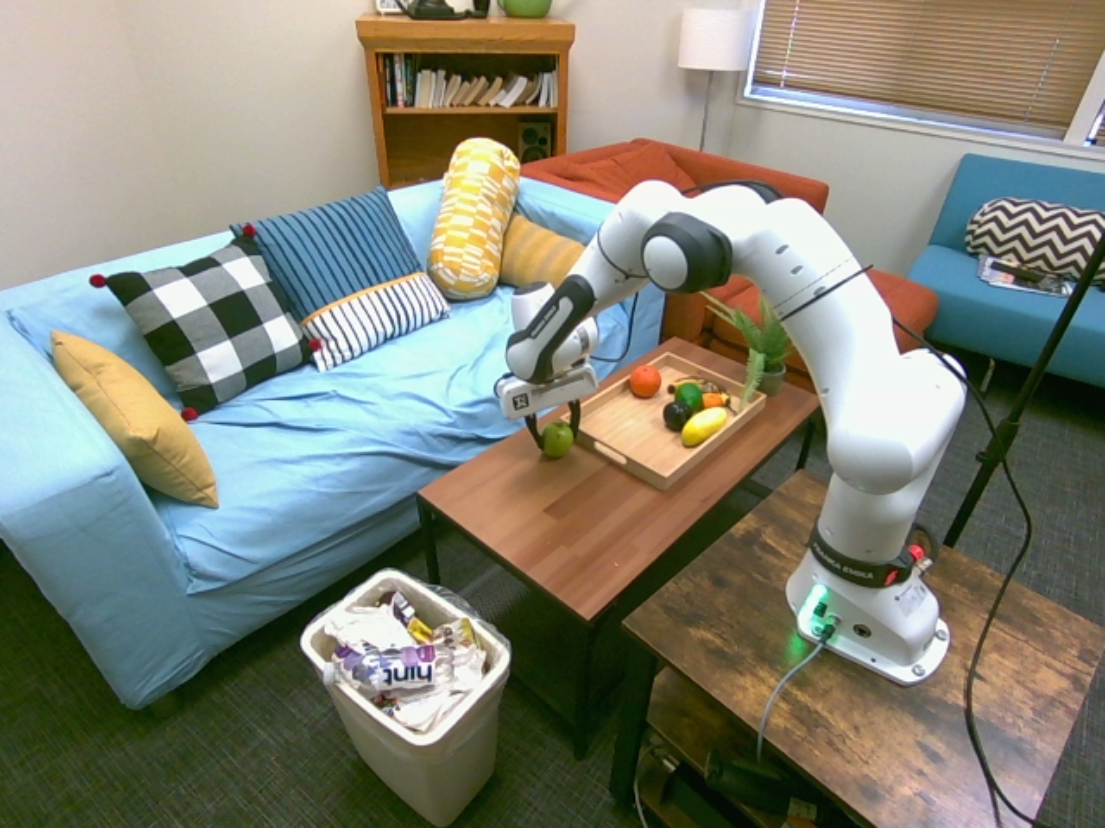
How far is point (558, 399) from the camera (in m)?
1.367
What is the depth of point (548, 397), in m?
1.358
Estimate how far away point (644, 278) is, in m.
1.015
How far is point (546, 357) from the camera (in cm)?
113.0
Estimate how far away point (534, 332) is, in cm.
111.9
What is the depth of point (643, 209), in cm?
93.0
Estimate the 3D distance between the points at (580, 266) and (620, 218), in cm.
10.3
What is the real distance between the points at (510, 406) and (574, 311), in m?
0.343
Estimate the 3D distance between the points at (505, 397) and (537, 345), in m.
0.226
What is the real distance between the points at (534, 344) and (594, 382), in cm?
27.2
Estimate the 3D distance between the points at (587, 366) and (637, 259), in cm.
39.4
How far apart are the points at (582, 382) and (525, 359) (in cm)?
24.2
